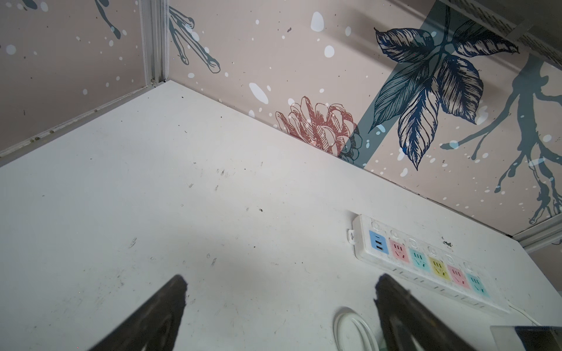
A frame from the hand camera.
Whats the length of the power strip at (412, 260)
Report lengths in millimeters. 314 mm.
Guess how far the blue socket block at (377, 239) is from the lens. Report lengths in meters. 0.353 m.
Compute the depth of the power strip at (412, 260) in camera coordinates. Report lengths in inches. 13.8 in.
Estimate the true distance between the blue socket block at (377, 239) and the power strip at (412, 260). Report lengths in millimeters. 70 mm.
